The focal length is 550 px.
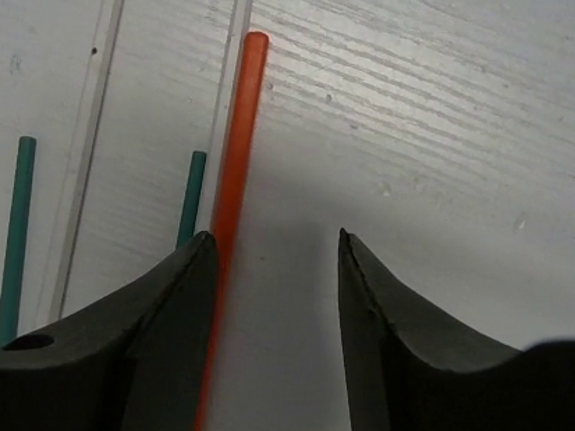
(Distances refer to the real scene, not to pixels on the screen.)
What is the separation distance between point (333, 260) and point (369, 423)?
92 mm

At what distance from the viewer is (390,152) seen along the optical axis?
17.0 cm

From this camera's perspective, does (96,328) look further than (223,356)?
No

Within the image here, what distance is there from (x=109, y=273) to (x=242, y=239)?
0.04m

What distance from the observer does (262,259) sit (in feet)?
0.58

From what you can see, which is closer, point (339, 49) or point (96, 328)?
point (96, 328)

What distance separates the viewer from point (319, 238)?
17.4 cm

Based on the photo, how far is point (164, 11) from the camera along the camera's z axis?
164 millimetres

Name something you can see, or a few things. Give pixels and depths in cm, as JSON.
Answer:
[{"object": "red chopstick", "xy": [238, 135], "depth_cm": 16.8}]

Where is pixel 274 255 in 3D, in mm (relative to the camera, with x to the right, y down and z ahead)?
(-4, 12, 175)

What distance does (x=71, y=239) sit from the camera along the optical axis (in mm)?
175

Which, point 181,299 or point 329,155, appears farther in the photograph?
point 329,155

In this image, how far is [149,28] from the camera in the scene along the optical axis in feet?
0.54

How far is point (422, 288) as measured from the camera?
0.18 m

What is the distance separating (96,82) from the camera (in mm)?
167

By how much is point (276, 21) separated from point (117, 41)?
4.9cm

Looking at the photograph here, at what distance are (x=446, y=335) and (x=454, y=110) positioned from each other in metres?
0.11

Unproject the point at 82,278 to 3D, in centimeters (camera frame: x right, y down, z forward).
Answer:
(-6.6, 2.0, 17.7)
